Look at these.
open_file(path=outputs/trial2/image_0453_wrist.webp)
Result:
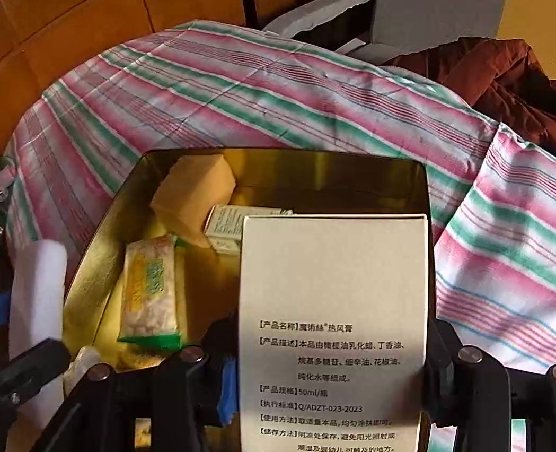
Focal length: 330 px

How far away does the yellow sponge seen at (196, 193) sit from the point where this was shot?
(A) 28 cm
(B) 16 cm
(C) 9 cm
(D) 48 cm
(A)
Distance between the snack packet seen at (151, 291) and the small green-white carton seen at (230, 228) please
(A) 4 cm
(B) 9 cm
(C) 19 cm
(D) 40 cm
(B)
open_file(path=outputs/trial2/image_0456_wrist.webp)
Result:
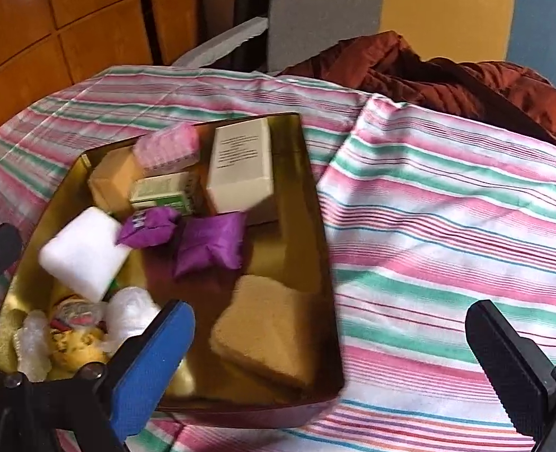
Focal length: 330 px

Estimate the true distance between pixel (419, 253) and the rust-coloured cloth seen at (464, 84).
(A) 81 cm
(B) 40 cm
(B)
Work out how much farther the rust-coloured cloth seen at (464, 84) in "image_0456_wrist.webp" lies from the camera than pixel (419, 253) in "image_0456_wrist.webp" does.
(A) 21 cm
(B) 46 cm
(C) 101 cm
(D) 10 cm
(A)
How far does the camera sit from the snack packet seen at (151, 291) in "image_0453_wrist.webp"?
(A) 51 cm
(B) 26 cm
(B)
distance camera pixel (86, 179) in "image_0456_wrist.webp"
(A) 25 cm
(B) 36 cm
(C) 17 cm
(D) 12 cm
(B)
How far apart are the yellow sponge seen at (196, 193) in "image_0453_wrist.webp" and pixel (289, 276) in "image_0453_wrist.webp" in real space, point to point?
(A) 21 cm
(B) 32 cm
(A)
